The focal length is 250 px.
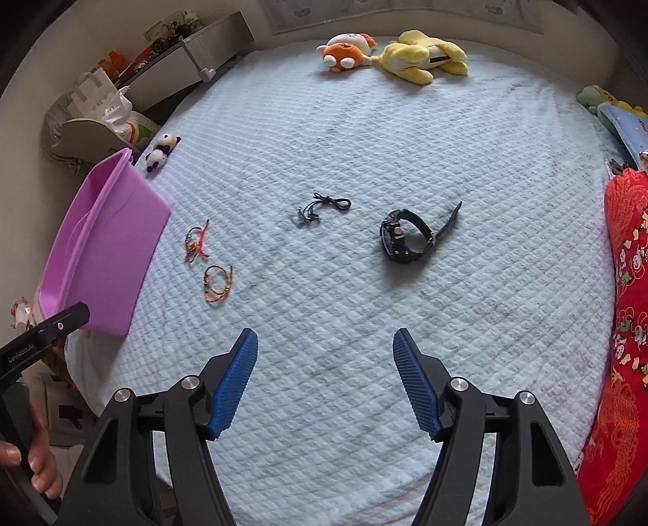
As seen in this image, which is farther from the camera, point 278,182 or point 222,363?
point 278,182

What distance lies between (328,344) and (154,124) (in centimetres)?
116.5

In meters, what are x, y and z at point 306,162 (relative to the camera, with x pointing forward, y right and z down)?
(0.405, -0.033, -0.198)

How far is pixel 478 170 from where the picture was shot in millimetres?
338

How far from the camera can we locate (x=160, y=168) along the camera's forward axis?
21.92 inches

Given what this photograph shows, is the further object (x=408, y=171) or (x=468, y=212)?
(x=408, y=171)

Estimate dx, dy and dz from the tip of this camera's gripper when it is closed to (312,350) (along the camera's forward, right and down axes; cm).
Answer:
(17.0, -1.6, 5.5)

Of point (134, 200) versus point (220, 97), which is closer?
point (134, 200)

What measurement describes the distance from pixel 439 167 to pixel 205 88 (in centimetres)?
96.0

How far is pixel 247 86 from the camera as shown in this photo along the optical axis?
2.022 ft

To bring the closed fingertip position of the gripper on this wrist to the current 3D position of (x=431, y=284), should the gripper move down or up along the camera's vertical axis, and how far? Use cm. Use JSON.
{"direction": "up", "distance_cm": 2.6}

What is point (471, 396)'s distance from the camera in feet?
0.220

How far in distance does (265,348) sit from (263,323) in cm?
3.5

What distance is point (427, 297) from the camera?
11.49 inches

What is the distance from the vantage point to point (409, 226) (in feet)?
1.092

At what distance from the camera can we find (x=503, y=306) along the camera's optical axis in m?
0.263

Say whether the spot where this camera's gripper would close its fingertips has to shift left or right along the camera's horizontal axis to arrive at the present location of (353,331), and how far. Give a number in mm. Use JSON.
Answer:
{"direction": "right", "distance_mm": 34}

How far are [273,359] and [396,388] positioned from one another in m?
0.158

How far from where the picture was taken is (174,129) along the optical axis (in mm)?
632

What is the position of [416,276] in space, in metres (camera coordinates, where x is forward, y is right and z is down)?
(0.305, 0.116, 0.000)

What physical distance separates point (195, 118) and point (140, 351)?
2.345 feet

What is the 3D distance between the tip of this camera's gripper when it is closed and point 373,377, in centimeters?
17.5

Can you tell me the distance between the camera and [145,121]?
0.696 metres

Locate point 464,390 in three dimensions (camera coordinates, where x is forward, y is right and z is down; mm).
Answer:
(70, 48, 39)

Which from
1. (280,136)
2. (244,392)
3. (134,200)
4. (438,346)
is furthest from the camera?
(280,136)

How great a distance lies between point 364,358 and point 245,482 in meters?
0.257

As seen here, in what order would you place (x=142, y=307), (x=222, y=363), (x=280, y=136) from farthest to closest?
1. (x=280, y=136)
2. (x=142, y=307)
3. (x=222, y=363)
